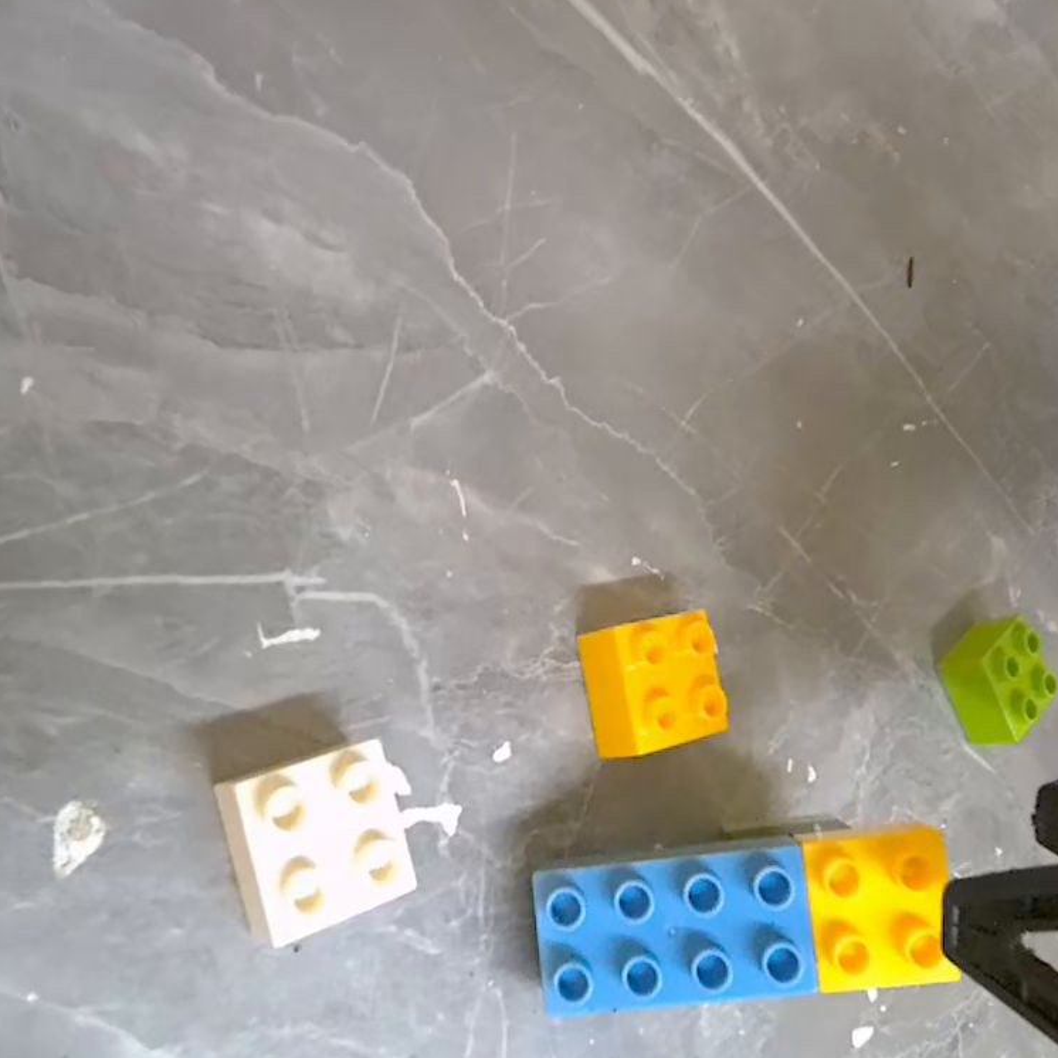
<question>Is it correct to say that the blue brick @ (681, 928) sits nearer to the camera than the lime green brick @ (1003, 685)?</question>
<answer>Yes</answer>
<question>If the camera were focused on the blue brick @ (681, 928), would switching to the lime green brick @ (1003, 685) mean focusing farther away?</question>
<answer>Yes</answer>
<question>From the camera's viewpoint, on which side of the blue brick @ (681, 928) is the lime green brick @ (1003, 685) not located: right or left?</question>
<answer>Left</answer>
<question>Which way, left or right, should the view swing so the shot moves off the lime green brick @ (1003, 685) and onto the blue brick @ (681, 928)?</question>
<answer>Left</answer>
